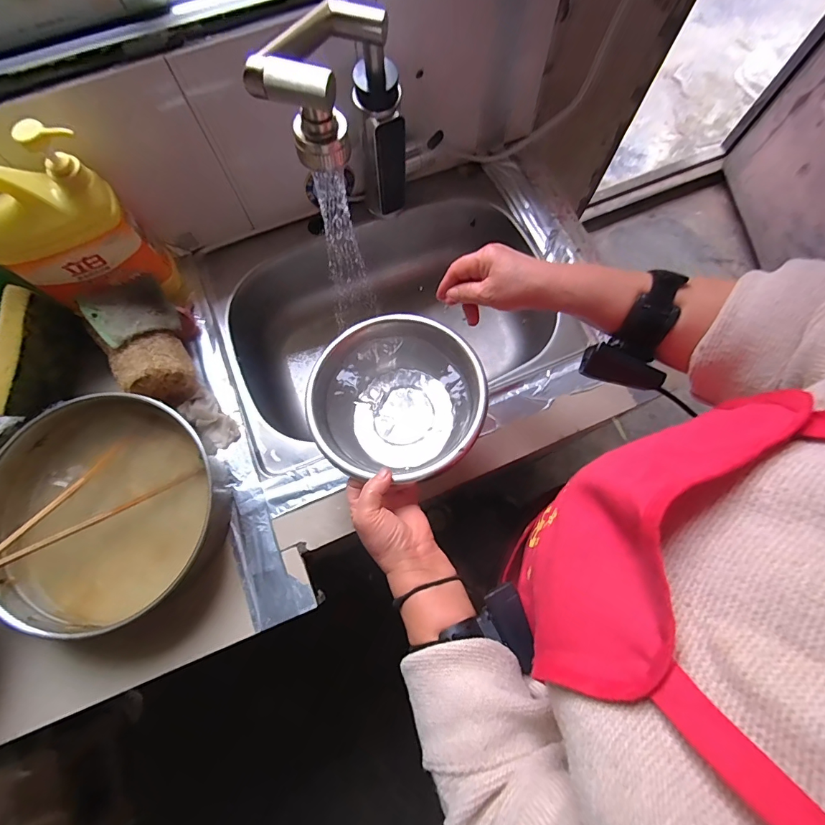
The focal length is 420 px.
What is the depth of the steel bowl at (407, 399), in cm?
47.9
